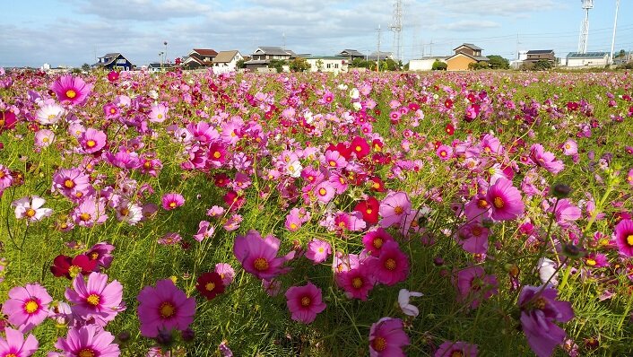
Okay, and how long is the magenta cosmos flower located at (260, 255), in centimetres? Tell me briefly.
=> Best guess, 8.3 cm.
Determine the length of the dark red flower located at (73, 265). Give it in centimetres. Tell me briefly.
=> 6.3 cm, roughly.
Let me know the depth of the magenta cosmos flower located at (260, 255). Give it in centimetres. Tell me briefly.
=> The magenta cosmos flower located at (260, 255) sits about 70.1 cm away.
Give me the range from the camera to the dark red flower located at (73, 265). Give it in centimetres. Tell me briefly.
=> Estimated at 69.4 cm.
